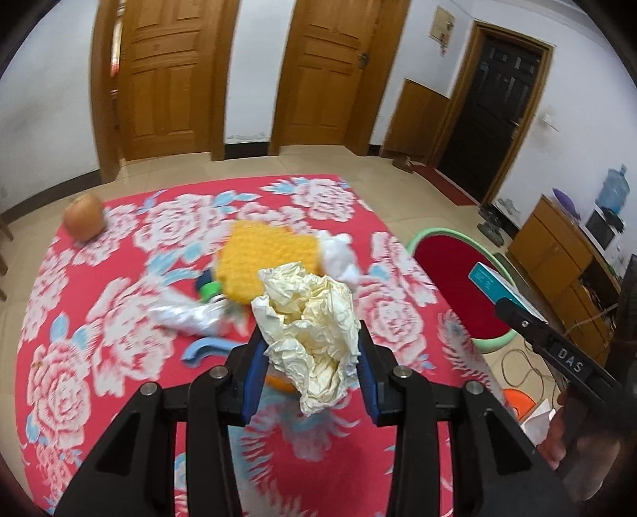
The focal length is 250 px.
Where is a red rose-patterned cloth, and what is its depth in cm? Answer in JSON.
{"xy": [295, 455], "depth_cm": 14.3}
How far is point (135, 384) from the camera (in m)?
0.148
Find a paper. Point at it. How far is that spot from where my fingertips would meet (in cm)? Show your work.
Where the fingertips would meet: at (314, 326), depth: about 13.1 cm
Paper: at (306, 318), depth: about 9.8 cm
Forward = object depth - fingertip depth = 9.8 - 13.1 = -3.3 cm
Right of the fingertips: about -0.3 cm
Down from the fingertips: about -1.2 cm
Straight-line distance = sqrt(forward^2 + right^2 + down^2) = sqrt((-3.3)^2 + (-0.3)^2 + (-1.2)^2) = 3.5 cm
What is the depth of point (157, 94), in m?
1.201
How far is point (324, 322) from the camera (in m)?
0.097
